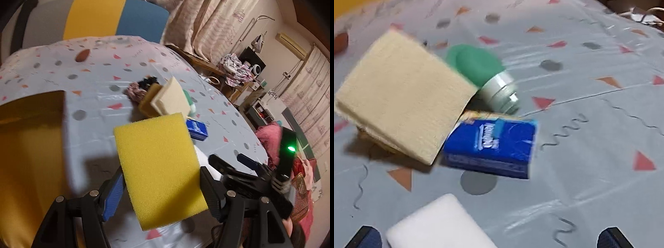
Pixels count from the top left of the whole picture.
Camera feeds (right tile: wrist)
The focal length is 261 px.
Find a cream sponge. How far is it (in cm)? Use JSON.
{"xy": [403, 97], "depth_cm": 20.7}
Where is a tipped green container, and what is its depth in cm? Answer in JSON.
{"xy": [487, 76], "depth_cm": 24.7}
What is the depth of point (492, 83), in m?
0.247
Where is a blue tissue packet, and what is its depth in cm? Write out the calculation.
Position in the image: (491, 148)
Edge pixels: (447, 138), (532, 151)
Size in pixels = sqrt((532 - 447)^2 + (151 - 138)^2) = 86 px
Real size ≈ 7.1 cm
Depth = focal length * real size / size in pixels = 261 * 7.1 / 86 = 21.5 cm
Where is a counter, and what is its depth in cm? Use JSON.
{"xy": [639, 110], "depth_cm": 26.3}
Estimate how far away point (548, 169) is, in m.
0.219
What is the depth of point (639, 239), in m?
0.164
